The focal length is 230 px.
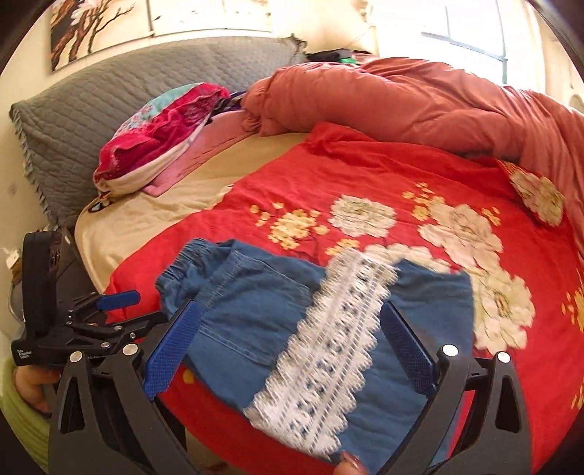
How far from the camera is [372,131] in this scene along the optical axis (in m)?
0.520

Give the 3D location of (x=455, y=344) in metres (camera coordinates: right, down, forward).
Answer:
(0.160, 0.100, 0.157)

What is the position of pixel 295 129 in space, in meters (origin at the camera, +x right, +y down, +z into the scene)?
(0.019, -0.398, 0.738)

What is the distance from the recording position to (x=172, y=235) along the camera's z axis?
1.186ft

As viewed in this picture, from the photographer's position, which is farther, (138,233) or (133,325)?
(138,233)

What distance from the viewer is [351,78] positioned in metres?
0.494

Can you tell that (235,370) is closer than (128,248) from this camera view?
Yes

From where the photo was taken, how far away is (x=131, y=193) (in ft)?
1.856

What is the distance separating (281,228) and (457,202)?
13.58 inches

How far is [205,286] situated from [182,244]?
0.494 ft

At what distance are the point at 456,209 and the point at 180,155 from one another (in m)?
0.772

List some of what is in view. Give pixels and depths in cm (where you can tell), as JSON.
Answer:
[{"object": "pants", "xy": [255, 303], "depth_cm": 22.2}, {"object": "grey quilted headboard", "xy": [91, 106]}, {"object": "rolled orange quilt", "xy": [419, 98], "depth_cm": 42.8}]

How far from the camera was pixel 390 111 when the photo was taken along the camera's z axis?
1.536 ft

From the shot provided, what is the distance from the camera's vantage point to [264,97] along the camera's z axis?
692 millimetres

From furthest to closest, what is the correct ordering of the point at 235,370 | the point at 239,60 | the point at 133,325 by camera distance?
the point at 239,60 → the point at 235,370 → the point at 133,325

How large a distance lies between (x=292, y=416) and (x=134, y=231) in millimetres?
474

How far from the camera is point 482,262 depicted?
241mm

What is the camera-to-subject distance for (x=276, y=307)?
0.724 feet
